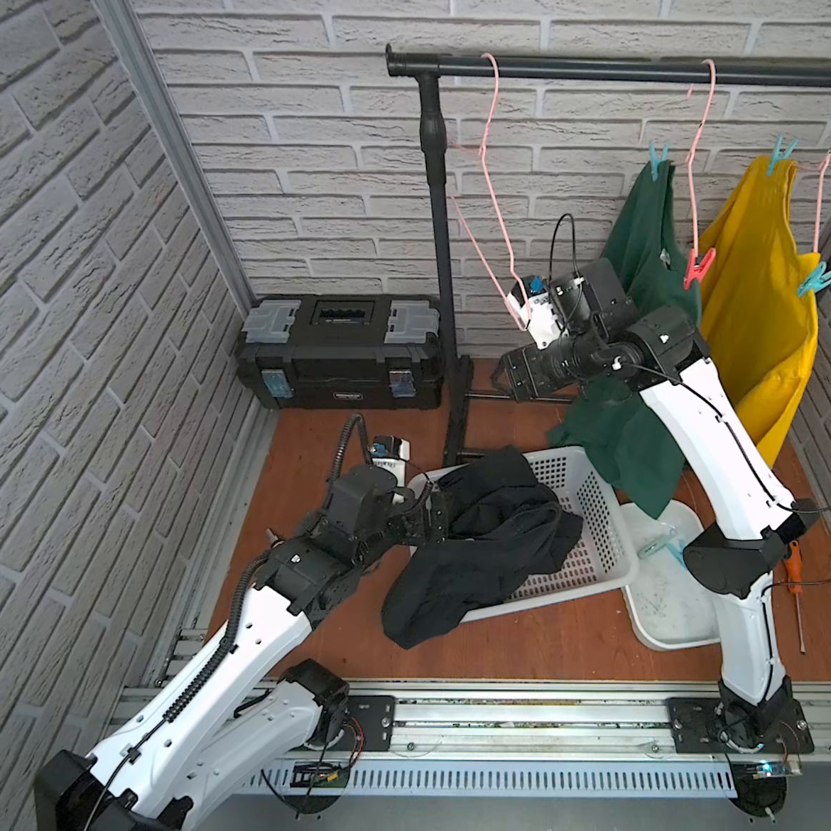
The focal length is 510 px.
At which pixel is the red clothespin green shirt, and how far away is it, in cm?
(698, 272), 57.2 cm
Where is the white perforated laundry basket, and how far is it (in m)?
(600, 555), 0.903 m
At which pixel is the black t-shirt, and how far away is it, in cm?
(496, 511), 88.5 cm
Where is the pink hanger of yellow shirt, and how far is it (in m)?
(816, 221), 0.607 m
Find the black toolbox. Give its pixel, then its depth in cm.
(345, 351), 100.7 cm
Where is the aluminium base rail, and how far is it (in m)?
(574, 742), 0.749 m
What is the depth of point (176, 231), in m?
0.892
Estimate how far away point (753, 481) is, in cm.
49.6
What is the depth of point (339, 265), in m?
1.074
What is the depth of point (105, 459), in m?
0.729
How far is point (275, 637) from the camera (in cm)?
47.6
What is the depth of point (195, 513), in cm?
96.6
